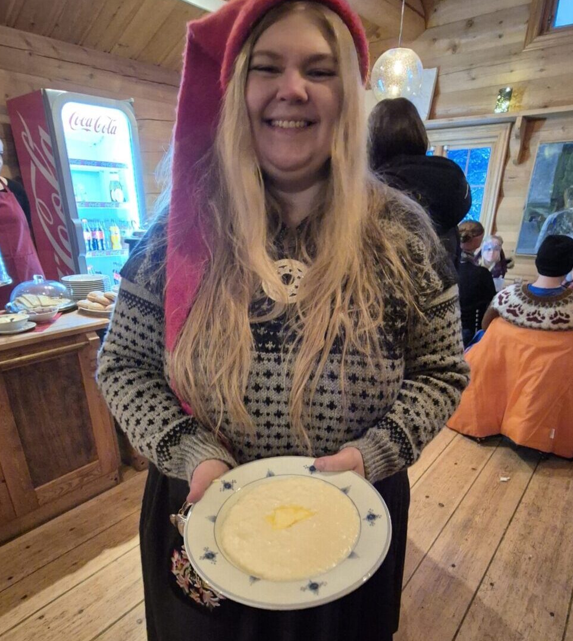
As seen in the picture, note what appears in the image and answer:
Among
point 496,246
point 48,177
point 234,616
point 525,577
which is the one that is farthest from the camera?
point 496,246

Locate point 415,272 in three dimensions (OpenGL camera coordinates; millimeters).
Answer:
(241, 86, -784)

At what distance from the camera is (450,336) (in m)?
0.80

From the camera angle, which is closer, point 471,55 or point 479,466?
point 479,466

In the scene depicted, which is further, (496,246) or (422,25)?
(422,25)

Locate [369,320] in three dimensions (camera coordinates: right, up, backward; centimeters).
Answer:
(15, 0, -74)

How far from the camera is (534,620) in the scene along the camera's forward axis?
135 centimetres

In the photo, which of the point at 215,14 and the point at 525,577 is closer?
the point at 215,14

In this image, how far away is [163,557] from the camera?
0.79 meters

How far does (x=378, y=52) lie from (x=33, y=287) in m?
4.40

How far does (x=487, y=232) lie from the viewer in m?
4.18

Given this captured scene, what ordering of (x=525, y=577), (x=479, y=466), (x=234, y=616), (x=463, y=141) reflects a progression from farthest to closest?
(x=463, y=141) > (x=479, y=466) > (x=525, y=577) > (x=234, y=616)

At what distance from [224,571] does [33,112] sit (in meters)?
3.11

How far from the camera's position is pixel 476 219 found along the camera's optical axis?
14.3 feet

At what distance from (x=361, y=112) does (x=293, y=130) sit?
145mm

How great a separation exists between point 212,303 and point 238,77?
1.28ft

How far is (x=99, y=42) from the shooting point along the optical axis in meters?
3.19

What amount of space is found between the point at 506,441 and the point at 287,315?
239cm

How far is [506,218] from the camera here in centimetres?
411

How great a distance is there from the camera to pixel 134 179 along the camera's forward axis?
3532mm

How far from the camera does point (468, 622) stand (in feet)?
4.40

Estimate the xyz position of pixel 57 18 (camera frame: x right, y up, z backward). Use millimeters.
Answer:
(-1508, 1961, -2867)

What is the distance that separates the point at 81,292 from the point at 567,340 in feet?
8.45
